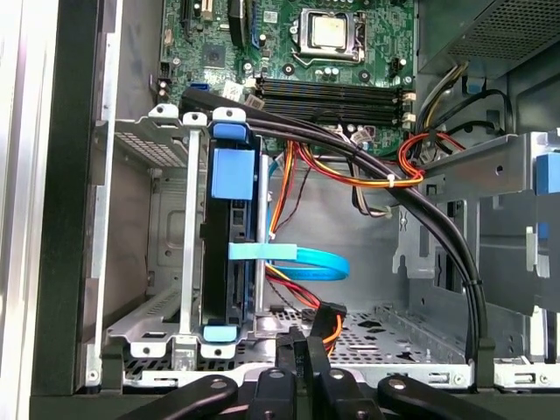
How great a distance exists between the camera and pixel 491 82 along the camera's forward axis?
35.7 centimetres

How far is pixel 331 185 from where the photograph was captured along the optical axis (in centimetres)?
34.7

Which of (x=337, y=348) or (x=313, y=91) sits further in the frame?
(x=313, y=91)

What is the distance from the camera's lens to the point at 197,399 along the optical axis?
0.10m

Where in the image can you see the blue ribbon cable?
[302, 260]

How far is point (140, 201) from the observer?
0.29m

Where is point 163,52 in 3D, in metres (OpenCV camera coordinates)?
(-0.110, -0.152, 0.321)

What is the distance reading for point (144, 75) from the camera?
27.8cm

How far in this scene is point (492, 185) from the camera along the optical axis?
0.22m

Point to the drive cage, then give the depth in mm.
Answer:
[166, 262], 325 mm

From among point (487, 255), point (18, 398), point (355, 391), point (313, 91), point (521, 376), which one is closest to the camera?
point (355, 391)

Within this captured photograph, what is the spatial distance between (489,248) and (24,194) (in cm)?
39.2

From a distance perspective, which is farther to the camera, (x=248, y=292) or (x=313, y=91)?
(x=313, y=91)

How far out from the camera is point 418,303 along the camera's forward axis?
1.043 ft

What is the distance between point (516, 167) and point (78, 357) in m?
0.26

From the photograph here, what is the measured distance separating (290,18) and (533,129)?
254 millimetres

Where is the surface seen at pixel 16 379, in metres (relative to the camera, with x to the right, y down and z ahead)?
(-0.118, 0.074, 0.154)

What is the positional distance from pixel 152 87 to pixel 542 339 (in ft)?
1.09

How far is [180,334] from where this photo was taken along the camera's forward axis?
17.8 cm
